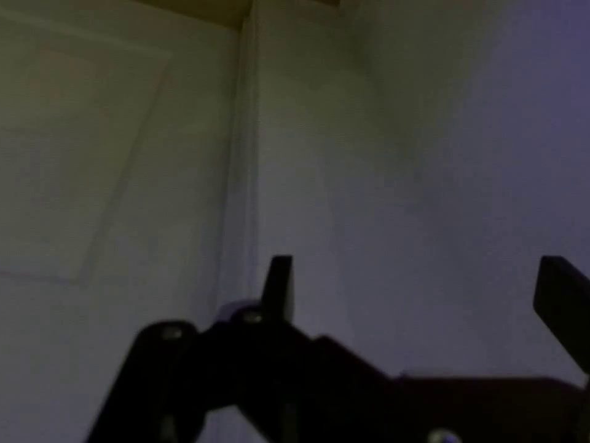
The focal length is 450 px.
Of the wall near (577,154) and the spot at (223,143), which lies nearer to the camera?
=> The wall near (577,154).
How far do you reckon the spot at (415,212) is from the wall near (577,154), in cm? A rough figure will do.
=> 21 cm.
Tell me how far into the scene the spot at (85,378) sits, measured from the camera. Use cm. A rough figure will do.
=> 42 cm.
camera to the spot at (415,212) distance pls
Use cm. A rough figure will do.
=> 54 cm.
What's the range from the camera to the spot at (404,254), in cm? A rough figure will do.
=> 47 cm.
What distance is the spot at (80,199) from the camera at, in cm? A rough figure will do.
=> 58 cm.
